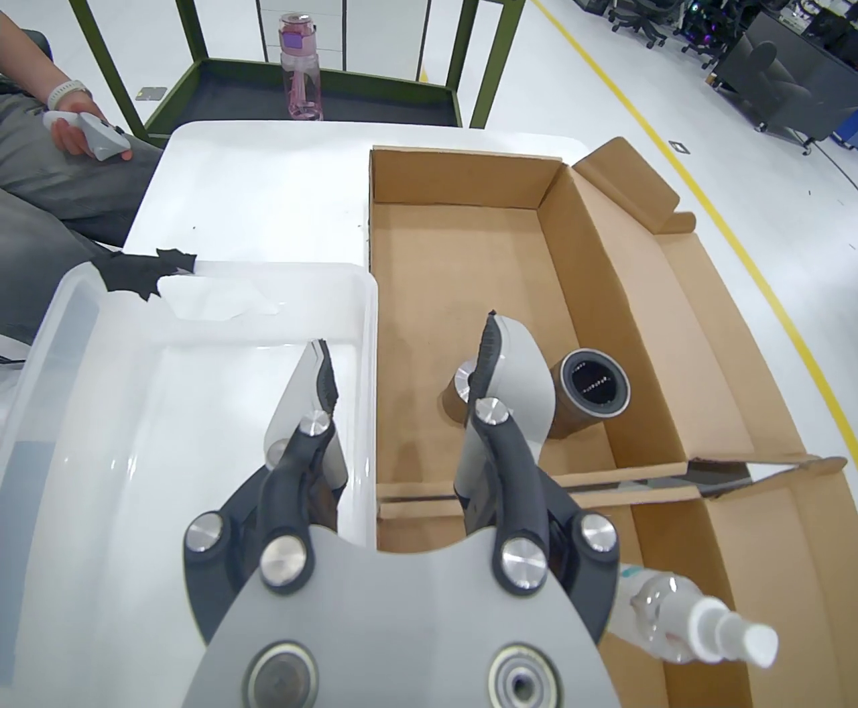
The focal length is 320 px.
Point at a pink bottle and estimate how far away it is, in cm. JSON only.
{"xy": [300, 68], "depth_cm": 60.4}
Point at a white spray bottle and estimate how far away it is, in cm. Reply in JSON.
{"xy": [670, 619], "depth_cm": 13.2}
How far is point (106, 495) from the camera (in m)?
0.217
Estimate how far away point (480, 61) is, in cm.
201.3
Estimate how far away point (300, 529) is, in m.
0.062
